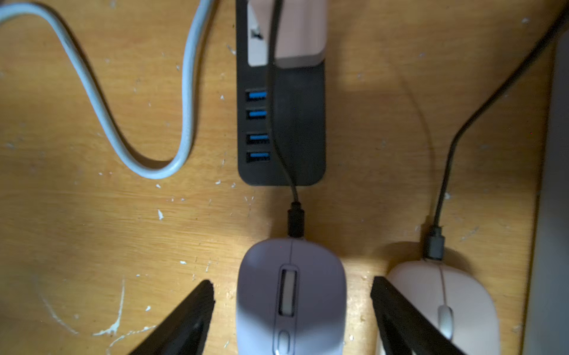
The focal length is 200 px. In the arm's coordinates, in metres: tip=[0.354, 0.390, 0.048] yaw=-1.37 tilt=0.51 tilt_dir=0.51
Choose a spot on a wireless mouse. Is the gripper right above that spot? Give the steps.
Wireless mouse: at (291, 281)
Going straight down, the gripper lands at: (289, 288)
Error right in the image ≈ 0.000 m
Error up in the image ≈ 0.002 m
Image right, in the arm's axes = (cos(yaw), sin(yaw)) = (cos(-1.37), sin(-1.37)) = (0.199, -0.980)
Image up, in the arm's axes = (-sin(yaw), cos(yaw)) = (0.980, 0.199)
Move = error right × image right + error up × image up = 0.000 × (0.199, -0.980) + 0.002 × (0.980, 0.199) = (0.002, 0.000) m
Target = tip + move = (0.354, 0.390) + (0.002, 0.000) = (0.356, 0.390) m
Distance to move = √(0.002² + 0.000²) = 0.002 m
Lined up (within 0.02 m)? 0.002 < 0.02, so yes
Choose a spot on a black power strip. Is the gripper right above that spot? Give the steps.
Black power strip: at (299, 126)
Going straight down, the gripper lands at: (289, 288)
Error right in the image ≈ 0.004 m
Error up in the image ≈ 0.074 m
Image right, in the arm's axes = (cos(yaw), sin(yaw)) = (cos(-1.37), sin(-1.37)) = (0.199, -0.980)
Image up, in the arm's axes = (-sin(yaw), cos(yaw)) = (0.980, 0.199)
Move = error right × image right + error up × image up = 0.004 × (0.199, -0.980) + 0.074 × (0.980, 0.199) = (0.073, 0.011) m
Target = tip + move = (0.354, 0.390) + (0.073, 0.011) = (0.427, 0.401) m
Distance to move = √(0.073² + 0.011²) = 0.074 m
Lined up (within 0.02 m)? 0.074 ≥ 0.02, so no
